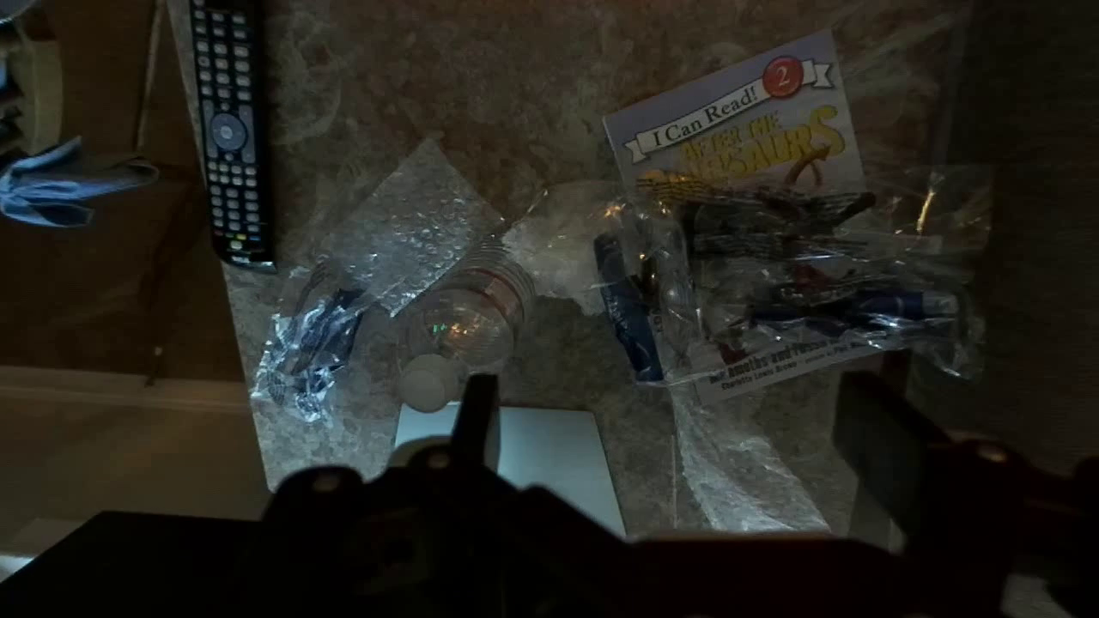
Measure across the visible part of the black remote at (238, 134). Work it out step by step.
Physical size ≈ 4.7 cm
Endpoints: (203, 137), (264, 133)
Size in the image = √((264 - 203)² + (137 - 133)²) = 61 px
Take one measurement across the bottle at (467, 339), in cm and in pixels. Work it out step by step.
Physical size ≈ 6.3 cm
Endpoints: (425, 293), (497, 372)
Size in the image = √((497 - 425)² + (372 - 293)²) = 107 px
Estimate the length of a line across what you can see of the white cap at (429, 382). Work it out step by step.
Physical size ≈ 2.9 cm
Endpoints: (429, 354), (429, 412)
Size in the image = 412 - 354 = 58 px
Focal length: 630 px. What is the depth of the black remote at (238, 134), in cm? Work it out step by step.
Depth = focal length × physical size / size in the image = 630 × 4.7 / 61 = 48.5 cm
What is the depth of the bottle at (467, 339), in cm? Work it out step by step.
Depth = focal length × physical size / size in the image = 630 × 6.3 / 107 = 37.1 cm
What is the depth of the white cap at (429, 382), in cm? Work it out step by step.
Depth = focal length × physical size / size in the image = 630 × 2.9 / 58 = 31.5 cm
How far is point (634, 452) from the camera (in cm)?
54.3
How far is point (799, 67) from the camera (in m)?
0.41
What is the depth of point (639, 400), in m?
0.52
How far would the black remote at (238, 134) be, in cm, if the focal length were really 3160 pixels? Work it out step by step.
Depth = focal length × physical size / size in the image = 3160 × 4.7 / 61 = 243.5 cm
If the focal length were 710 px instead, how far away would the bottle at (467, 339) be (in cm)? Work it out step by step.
Depth = focal length × physical size / size in the image = 710 × 6.3 / 107 = 41.8 cm
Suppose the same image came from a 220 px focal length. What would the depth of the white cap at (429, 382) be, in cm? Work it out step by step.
Depth = focal length × physical size / size in the image = 220 × 2.9 / 58 = 11.0 cm
